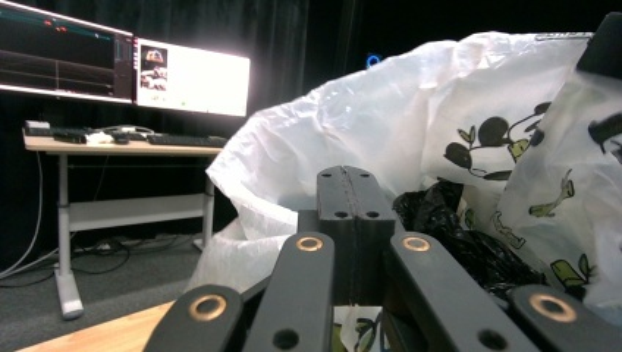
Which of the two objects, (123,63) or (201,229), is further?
(201,229)

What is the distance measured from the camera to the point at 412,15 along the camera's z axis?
1381mm

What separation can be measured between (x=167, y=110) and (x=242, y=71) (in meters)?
0.472

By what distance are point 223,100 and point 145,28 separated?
589 mm

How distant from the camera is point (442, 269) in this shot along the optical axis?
0.065 meters

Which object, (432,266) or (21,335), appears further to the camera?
(21,335)

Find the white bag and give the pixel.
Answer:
[410,125]

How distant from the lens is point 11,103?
4.771 feet

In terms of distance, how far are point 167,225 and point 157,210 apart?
1.157ft

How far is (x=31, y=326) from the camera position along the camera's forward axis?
124.9 centimetres

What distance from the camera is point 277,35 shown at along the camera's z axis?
7.701ft

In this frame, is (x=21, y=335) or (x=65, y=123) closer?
(x=21, y=335)

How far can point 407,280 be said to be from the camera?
6.5cm

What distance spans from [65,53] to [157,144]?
0.560 meters

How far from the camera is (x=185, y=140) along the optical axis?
5.345 feet

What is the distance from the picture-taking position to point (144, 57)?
1.612m

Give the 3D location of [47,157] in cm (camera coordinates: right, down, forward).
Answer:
(-129.4, -9.5, 154.8)

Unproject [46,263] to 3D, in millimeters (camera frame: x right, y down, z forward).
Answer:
(-1369, 445, 1629)
